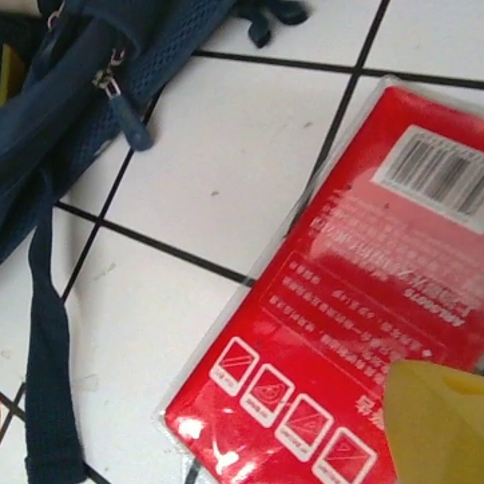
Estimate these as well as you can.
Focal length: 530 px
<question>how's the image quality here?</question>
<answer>A bit soft and grainy, with some glare</answer>
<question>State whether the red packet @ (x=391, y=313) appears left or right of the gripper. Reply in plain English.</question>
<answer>My answer: right.</answer>
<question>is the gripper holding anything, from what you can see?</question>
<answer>Can't tell, only part of a yellow finger shows, overlapping the packet</answer>
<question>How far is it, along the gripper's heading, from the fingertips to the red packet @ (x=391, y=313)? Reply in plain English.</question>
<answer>I'd say 7.2cm.</answer>
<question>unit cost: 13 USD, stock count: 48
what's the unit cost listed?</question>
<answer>The unit cost is 13 USD.</answer>
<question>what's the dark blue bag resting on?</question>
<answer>The dark blue bag is on a white tiled surface with dark grout lines.</answer>
